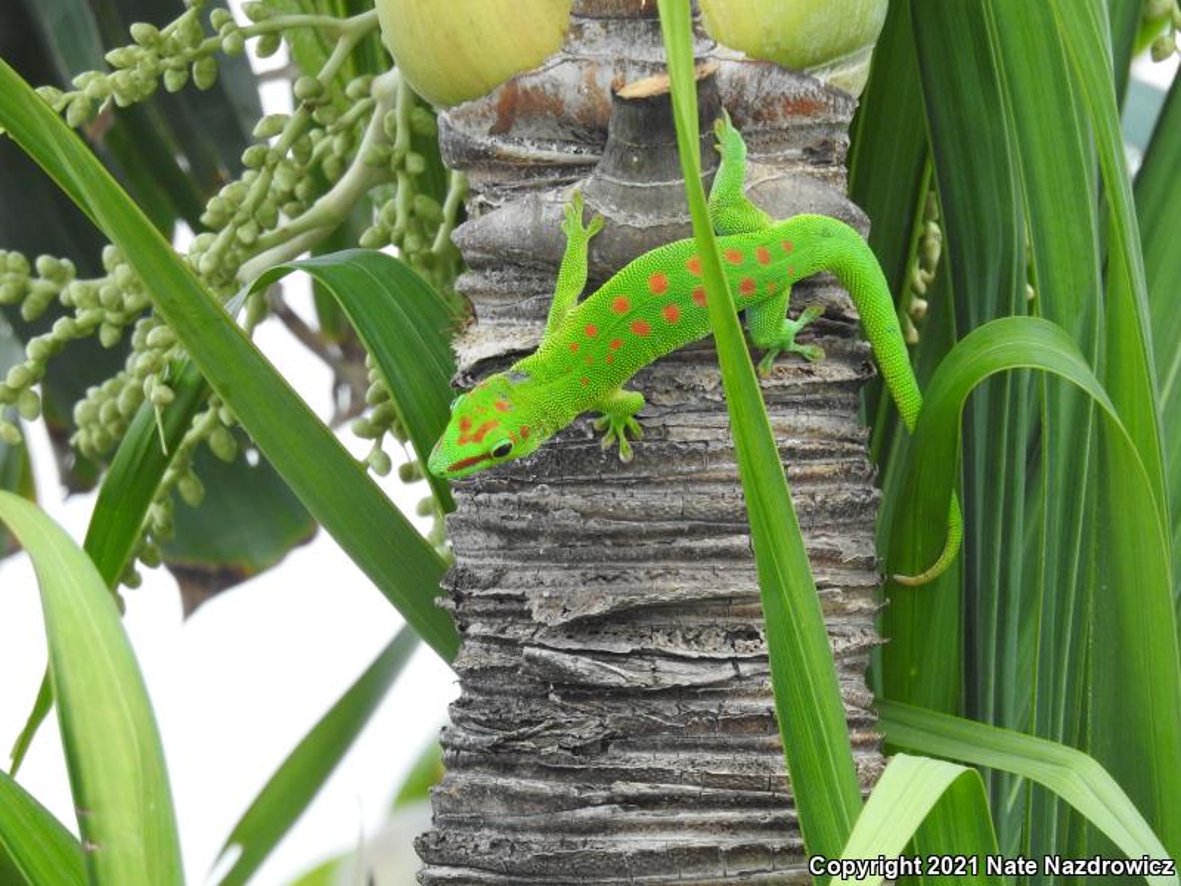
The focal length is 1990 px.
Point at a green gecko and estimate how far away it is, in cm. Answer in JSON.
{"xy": [676, 322], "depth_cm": 63.2}
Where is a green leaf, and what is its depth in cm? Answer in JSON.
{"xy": [393, 335], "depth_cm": 68.3}
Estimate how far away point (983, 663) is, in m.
0.72
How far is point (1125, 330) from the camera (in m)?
0.63
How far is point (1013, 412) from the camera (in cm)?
71.7
